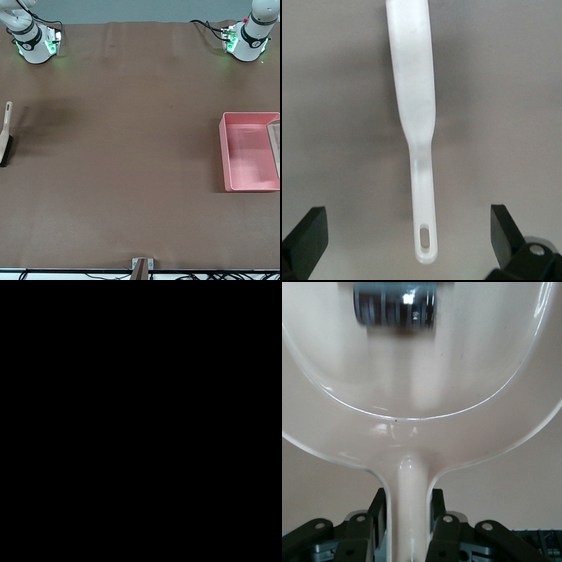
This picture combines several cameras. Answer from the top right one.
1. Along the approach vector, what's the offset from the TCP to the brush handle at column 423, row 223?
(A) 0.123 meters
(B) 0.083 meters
A
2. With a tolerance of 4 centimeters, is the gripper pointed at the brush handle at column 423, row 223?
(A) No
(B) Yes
A
